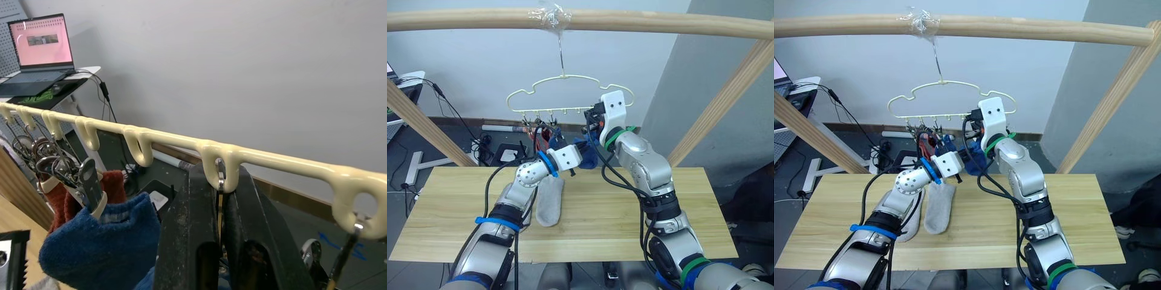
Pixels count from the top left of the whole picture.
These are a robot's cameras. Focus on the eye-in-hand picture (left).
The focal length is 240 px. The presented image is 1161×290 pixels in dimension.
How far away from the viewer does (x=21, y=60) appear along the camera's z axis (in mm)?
1066

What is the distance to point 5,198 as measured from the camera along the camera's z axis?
0.43 meters

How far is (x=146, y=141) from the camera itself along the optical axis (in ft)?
0.30

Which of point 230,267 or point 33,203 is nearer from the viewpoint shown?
point 230,267

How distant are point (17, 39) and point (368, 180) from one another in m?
1.38

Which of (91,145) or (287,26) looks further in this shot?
(287,26)

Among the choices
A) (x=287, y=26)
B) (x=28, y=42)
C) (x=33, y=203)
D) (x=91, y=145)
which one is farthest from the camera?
(x=28, y=42)

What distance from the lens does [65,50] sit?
0.98m

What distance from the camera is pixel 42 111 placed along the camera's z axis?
0.13 m

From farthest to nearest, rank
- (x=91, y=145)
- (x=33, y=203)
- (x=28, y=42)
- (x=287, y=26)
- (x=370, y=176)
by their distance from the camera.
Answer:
(x=28, y=42) > (x=287, y=26) > (x=33, y=203) > (x=91, y=145) > (x=370, y=176)

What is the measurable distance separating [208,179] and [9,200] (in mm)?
512

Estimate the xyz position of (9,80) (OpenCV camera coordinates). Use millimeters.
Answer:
(-805, -272, 1010)

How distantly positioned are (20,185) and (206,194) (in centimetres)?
50.1

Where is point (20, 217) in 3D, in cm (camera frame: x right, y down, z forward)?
(-29.5, 12.6, 39.3)

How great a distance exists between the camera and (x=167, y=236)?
61 mm

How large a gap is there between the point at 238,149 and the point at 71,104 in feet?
3.37

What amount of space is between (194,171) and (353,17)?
0.75 meters

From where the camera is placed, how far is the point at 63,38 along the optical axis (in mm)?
973

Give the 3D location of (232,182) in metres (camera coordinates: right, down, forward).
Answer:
(0.012, 0.012, 0.073)

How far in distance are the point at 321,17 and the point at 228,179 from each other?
29.79 inches

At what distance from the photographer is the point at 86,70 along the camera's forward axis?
97.6 cm

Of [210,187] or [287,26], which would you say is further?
[287,26]

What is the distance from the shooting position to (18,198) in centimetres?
43.6
